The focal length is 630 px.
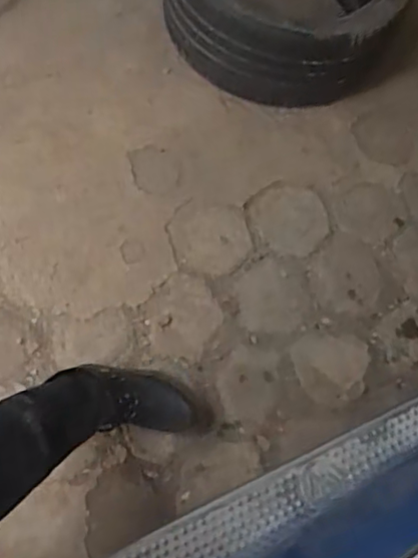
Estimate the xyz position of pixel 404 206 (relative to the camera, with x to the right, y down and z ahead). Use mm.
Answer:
(468, -175, 1522)

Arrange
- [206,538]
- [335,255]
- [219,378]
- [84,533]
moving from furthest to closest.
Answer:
[335,255], [219,378], [84,533], [206,538]

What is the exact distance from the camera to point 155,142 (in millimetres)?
1479

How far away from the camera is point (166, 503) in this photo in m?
1.235

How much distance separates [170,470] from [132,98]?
0.865m

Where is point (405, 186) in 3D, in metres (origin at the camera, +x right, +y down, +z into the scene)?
(0.478, -0.226, 1.543)

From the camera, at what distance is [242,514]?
105.3 cm

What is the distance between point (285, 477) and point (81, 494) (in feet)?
1.329

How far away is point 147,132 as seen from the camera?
1.479m

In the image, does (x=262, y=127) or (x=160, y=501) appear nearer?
(x=160, y=501)

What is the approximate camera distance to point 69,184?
1435mm

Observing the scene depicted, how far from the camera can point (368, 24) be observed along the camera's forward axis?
1.381 metres

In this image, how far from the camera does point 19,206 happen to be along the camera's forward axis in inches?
54.91

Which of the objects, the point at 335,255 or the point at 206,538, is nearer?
the point at 206,538

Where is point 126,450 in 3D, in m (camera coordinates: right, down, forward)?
(-0.163, 0.337, 1.253)

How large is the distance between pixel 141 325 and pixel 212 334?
5.95 inches

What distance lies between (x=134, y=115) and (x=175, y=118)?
0.101m

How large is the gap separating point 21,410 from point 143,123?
0.861 metres

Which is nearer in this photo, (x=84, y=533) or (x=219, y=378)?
(x=84, y=533)

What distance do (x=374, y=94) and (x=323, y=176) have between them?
298mm

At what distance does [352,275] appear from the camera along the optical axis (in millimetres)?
1449

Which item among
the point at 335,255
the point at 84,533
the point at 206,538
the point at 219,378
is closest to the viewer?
the point at 206,538

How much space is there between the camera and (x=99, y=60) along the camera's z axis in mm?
1647
